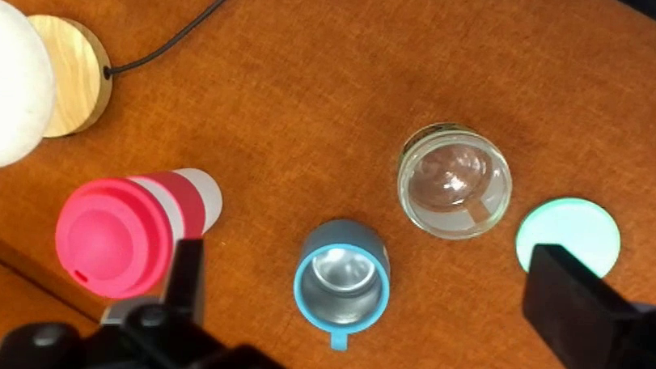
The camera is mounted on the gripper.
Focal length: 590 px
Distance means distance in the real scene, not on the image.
distance from the point at (367, 240) to the point at (538, 202)? Round it. Answer: 0.16 m.
Estimate the real-world distance between the point at (233, 182) and the point at (645, 315). Round it. Answer: 0.50 m.
Looking at this photo, what's the depth of the point at (545, 82)? Round it. Answer: 0.56 m.
does the camera sit more than 0.2 m from the point at (645, 315)
Yes or no? Answer: No.
